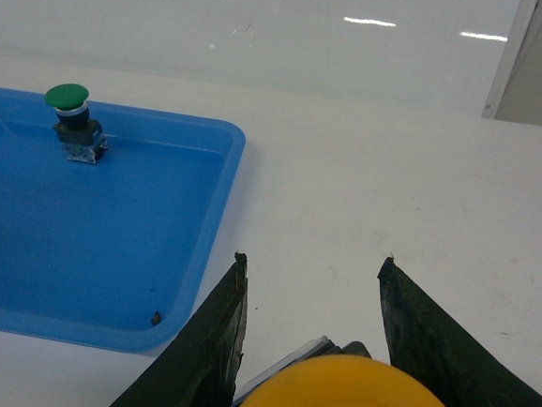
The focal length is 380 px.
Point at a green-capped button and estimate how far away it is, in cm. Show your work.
Position in the image: (67, 97)
Endpoints: (45, 97), (87, 97)
Span in pixels = 87 - 45 = 42 px
Real span: about 3.8 cm
Distance from the camera = focal length * real span / span in pixels = 380 * 3.8 / 42 = 34.4 cm
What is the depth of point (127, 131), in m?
0.424
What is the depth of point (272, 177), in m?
0.409
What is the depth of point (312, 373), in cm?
6.3
